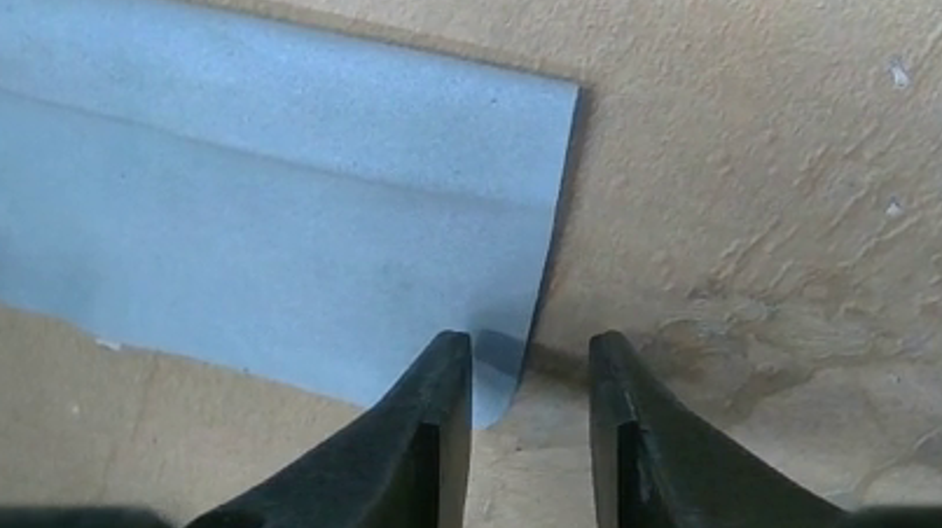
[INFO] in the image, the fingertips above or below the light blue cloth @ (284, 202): below
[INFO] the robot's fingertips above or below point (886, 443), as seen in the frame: above
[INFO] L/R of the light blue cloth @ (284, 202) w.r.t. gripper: left
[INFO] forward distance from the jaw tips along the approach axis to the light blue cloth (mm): 20
